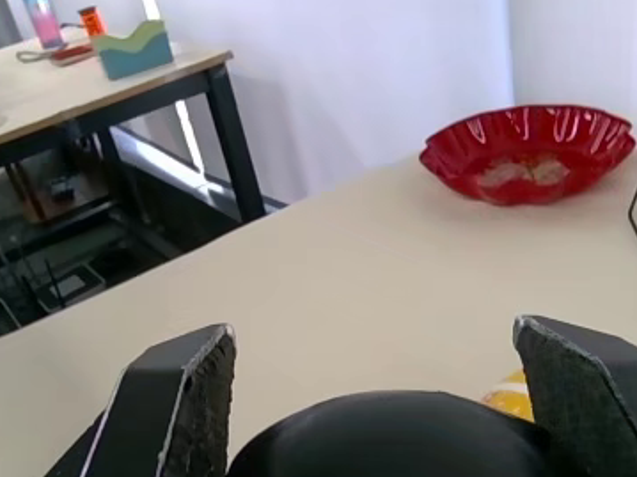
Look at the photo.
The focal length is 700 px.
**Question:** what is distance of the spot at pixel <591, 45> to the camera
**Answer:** 0.932 m.

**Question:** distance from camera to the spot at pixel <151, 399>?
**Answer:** 0.070 m.

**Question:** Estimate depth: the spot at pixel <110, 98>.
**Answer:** 1.439 m.

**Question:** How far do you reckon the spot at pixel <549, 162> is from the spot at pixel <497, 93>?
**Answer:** 0.303 m.

